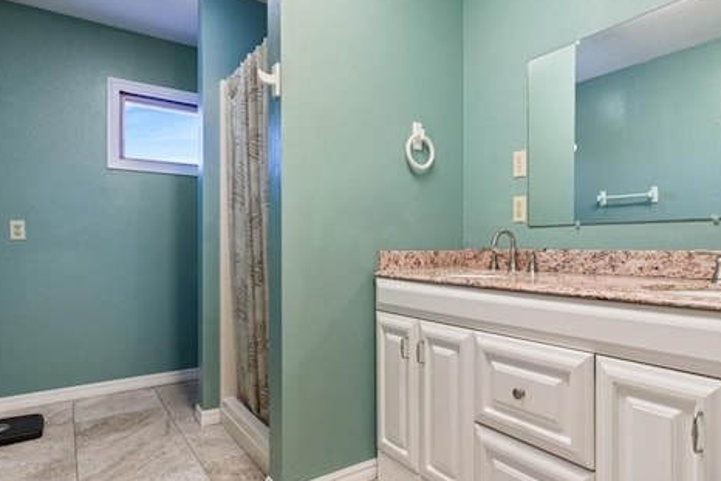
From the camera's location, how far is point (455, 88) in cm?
206

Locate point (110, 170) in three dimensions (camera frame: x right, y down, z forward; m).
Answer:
(-1.62, -0.45, 3.06)

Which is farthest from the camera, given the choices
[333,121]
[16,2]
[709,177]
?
[16,2]

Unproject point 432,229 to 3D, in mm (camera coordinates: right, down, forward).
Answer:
(330, -48, 1968)

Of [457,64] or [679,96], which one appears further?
[457,64]

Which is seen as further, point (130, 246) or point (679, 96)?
point (130, 246)

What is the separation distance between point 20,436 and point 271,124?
203 centimetres

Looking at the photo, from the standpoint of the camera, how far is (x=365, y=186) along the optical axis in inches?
70.0

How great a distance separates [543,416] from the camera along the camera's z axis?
3.66 feet

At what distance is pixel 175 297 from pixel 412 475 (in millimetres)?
2289

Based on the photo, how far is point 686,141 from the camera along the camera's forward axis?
1.37 m

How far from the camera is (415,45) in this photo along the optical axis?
1929 millimetres

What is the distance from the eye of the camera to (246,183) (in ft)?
7.50

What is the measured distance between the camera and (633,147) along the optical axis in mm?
1518

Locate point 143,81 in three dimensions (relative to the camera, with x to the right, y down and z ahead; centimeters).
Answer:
(-147, -109, 317)

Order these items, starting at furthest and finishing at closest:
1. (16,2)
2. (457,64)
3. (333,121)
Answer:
(16,2)
(457,64)
(333,121)

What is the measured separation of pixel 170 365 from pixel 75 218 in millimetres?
1156

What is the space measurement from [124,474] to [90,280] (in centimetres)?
148

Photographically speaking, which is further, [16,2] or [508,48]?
[16,2]

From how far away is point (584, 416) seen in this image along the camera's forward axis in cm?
102

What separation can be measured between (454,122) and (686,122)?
0.94 meters

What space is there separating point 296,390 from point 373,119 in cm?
109

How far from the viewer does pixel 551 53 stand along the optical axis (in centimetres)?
174
